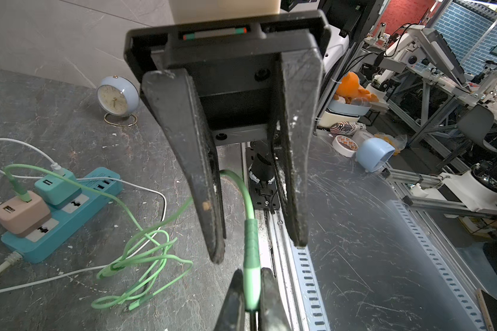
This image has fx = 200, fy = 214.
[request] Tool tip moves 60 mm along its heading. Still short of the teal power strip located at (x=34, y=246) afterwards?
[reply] yes
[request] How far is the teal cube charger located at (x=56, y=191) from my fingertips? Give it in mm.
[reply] approx. 352 mm
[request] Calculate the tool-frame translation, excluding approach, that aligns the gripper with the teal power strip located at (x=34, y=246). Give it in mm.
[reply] 298 mm left, 123 mm down
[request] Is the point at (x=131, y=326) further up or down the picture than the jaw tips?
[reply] down
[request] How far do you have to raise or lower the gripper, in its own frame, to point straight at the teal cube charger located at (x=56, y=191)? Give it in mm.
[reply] 72 mm down
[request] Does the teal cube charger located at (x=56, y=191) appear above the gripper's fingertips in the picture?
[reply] yes
